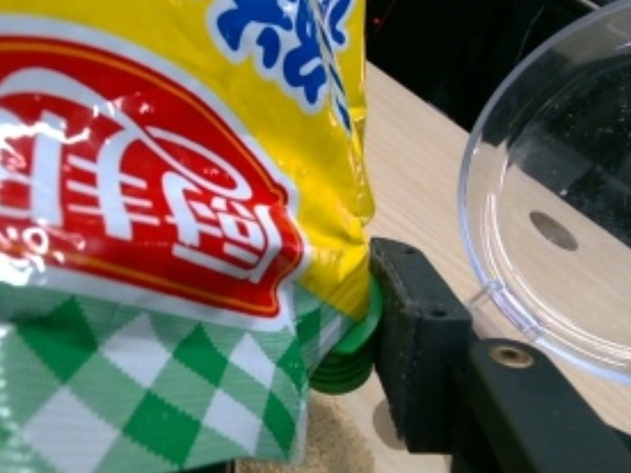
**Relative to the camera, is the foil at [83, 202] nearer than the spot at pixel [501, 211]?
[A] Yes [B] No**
[A]

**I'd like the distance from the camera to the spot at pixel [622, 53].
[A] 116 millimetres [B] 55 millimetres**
[A]

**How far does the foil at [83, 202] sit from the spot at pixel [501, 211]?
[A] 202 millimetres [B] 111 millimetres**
[B]

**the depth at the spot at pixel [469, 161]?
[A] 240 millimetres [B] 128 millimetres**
[B]

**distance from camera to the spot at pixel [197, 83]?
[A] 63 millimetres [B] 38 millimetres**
[A]

